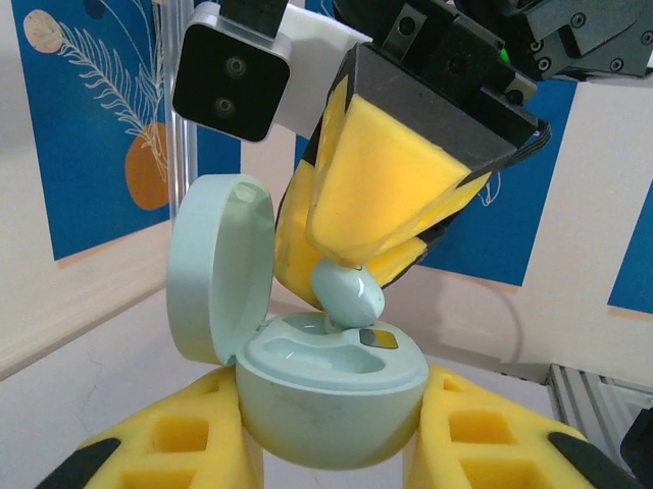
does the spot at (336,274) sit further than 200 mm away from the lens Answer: No
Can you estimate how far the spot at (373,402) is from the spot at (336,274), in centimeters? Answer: Approx. 3.3 cm
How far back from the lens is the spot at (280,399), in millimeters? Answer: Approx. 71 mm
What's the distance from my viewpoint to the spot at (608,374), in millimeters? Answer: Approx. 645 mm
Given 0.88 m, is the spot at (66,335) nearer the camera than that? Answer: Yes
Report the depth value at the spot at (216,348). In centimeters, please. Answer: Approx. 8.2 cm
